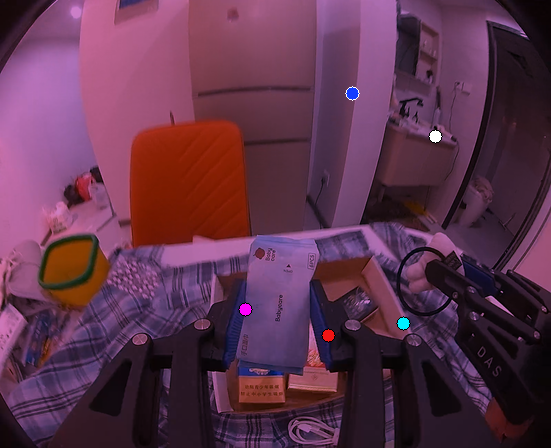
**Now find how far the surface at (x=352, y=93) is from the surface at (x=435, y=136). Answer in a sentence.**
In the real scene, the surface at (x=435, y=136) and the surface at (x=352, y=93) are separated by 29.3 inches, point to point.

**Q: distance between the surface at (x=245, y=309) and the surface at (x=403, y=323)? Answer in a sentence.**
The straight-line distance between the surface at (x=245, y=309) and the surface at (x=403, y=323) is 8.9 inches.

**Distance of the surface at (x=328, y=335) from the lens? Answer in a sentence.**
Along the camera's viewing axis, the surface at (x=328, y=335) is 2.9 inches out.

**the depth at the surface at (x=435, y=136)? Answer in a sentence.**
Looking through the camera, the surface at (x=435, y=136) is about 41.3 inches away.

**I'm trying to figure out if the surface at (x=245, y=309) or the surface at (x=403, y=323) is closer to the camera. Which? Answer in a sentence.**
The surface at (x=245, y=309) and the surface at (x=403, y=323) differ in depth, and the closer of them is the surface at (x=245, y=309).

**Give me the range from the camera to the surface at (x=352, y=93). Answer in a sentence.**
The depth of the surface at (x=352, y=93) is 34.2 inches.

